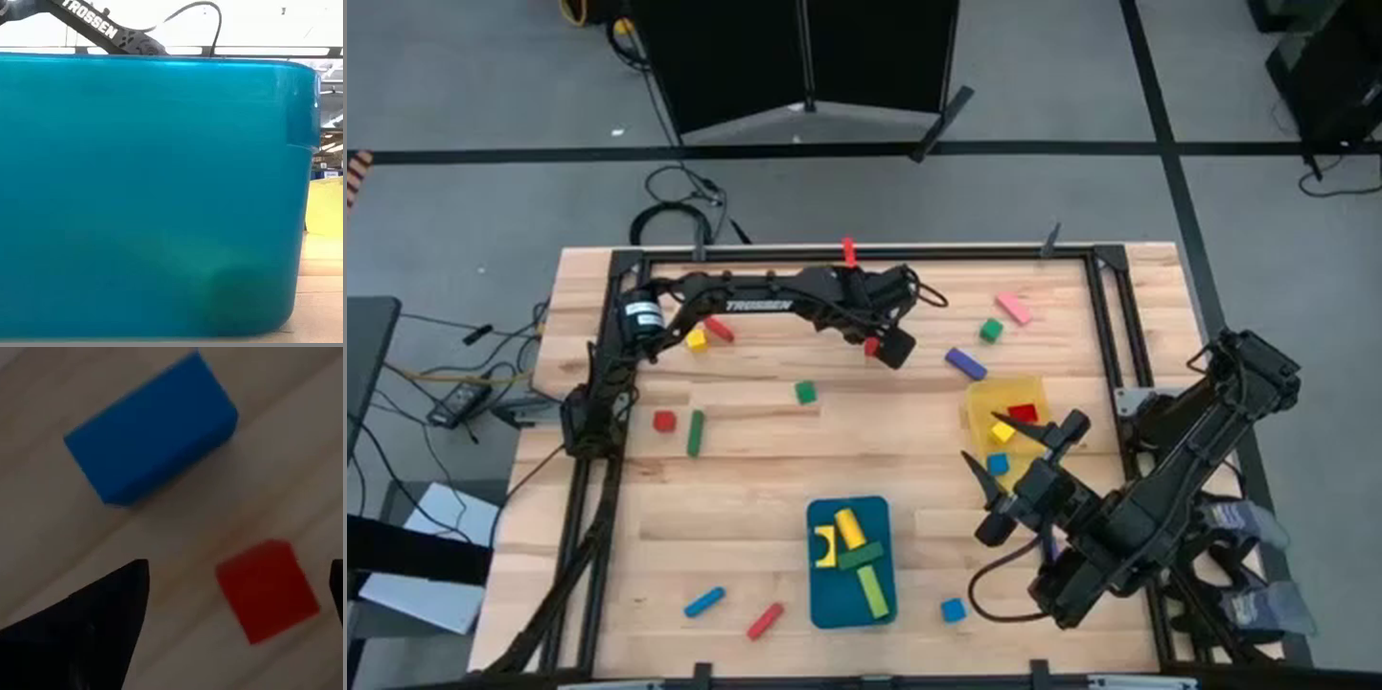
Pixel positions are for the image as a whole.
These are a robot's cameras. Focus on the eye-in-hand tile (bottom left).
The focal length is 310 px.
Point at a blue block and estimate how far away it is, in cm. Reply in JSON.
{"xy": [150, 428], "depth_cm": 11.5}
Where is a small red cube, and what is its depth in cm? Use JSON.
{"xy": [268, 589], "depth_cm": 11.3}
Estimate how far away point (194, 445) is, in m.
0.120
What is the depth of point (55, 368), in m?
0.144
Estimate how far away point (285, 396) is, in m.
0.143
